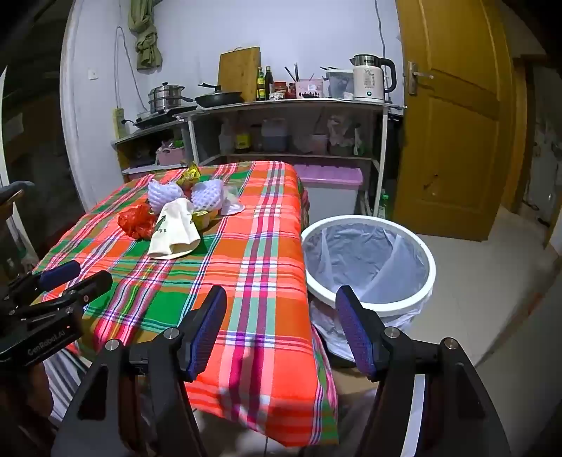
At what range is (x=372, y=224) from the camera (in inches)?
16.58

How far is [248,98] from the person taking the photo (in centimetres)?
116.8

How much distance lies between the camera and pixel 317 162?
126.9cm

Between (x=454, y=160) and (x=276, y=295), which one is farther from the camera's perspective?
(x=454, y=160)

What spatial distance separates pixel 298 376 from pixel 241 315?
0.260ft

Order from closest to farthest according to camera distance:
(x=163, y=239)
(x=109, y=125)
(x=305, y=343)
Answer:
(x=305, y=343), (x=163, y=239), (x=109, y=125)

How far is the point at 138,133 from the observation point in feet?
3.467

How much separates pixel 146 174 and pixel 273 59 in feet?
3.843

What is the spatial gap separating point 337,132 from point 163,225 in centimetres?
111.7

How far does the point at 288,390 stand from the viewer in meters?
0.139

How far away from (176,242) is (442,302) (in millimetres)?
1029

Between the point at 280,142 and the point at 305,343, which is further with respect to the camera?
the point at 280,142

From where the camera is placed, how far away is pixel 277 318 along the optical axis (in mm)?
193

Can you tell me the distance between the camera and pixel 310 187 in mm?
1095

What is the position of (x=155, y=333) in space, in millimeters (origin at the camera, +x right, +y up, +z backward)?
(-119, -94, -168)

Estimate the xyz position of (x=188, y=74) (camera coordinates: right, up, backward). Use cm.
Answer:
(-70.7, 125.3, -121.4)

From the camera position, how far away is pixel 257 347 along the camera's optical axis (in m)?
0.166

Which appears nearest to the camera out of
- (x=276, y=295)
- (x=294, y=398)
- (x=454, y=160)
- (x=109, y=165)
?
(x=294, y=398)

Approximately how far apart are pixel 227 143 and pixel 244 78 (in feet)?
1.536

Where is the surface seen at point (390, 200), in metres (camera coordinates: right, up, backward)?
(0.626, 0.202, -1.101)

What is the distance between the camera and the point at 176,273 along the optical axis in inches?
9.61

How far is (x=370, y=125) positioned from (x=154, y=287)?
4.497 ft

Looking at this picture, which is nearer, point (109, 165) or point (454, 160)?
point (454, 160)
